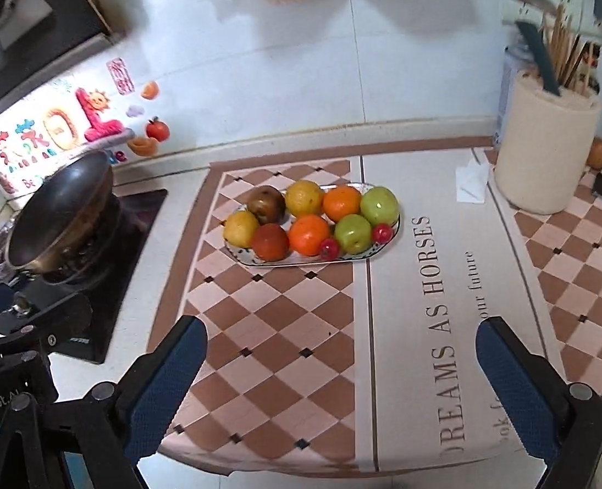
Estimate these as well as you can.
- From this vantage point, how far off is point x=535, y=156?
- 40.5 cm
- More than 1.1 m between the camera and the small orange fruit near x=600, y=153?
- no
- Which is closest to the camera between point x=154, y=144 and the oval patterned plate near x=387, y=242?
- the oval patterned plate near x=387, y=242
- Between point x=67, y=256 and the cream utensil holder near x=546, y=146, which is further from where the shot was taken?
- point x=67, y=256
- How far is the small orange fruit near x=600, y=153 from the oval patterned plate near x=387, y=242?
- 49.7 cm
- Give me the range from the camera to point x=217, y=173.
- 71.1 cm
